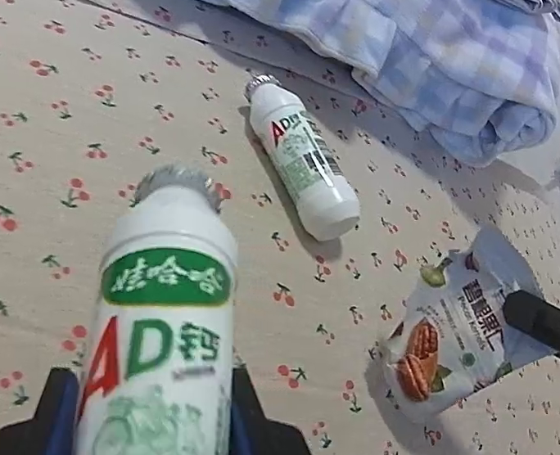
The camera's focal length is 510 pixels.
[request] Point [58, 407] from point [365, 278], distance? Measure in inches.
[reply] They're about 10.2 in apart.
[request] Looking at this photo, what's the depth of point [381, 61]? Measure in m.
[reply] Its depth is about 0.372 m.
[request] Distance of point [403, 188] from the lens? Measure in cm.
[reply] The camera is 42.4 cm from point [403, 188].
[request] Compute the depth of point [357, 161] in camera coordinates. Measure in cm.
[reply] The camera is 40.1 cm from point [357, 161].
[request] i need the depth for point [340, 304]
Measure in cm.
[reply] It's about 29.9 cm away.
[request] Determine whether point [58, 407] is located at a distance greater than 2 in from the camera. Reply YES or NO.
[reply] YES
